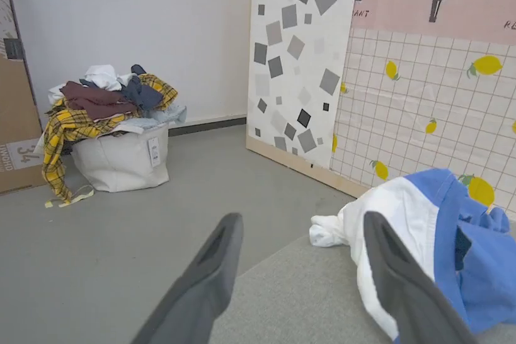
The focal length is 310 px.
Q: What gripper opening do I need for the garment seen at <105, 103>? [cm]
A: Approximately 10.7 centimeters.
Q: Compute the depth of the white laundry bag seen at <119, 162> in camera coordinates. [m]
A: About 1.179 meters from the camera.
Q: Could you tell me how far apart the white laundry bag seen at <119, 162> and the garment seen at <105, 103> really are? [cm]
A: ~22.5 centimeters
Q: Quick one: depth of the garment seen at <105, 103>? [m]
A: Estimated at 1.056 meters.
